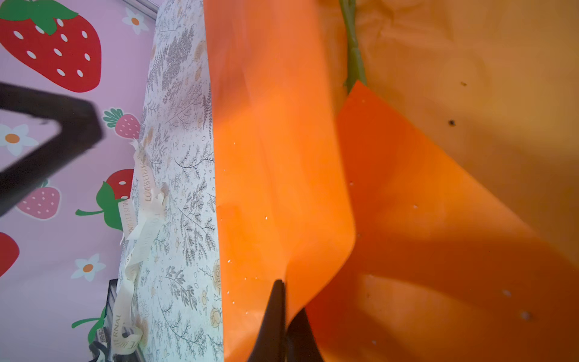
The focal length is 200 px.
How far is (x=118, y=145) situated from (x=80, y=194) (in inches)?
5.67

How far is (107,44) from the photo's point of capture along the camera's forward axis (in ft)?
1.783

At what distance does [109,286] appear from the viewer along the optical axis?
551 mm

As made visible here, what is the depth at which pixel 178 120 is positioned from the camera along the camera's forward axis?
34.6cm

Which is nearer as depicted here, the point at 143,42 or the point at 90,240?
the point at 90,240

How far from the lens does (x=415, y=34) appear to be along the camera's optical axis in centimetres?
9.6

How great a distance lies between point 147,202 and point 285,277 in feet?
1.145

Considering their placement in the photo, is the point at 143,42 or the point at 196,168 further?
the point at 143,42

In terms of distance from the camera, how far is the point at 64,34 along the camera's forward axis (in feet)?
1.593

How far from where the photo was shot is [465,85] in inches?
3.20

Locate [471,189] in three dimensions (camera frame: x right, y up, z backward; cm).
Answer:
(6.3, -0.4, -6.8)

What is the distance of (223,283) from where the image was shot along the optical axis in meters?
0.163

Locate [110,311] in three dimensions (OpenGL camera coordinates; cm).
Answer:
(-45.2, -32.5, -52.2)

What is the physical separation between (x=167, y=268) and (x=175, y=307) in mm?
55

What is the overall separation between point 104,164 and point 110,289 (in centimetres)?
31.6

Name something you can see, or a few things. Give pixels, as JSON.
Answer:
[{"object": "green stem", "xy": [353, 56]}]

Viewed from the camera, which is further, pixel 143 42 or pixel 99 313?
pixel 143 42

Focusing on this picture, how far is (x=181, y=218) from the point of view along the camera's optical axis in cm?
29.0
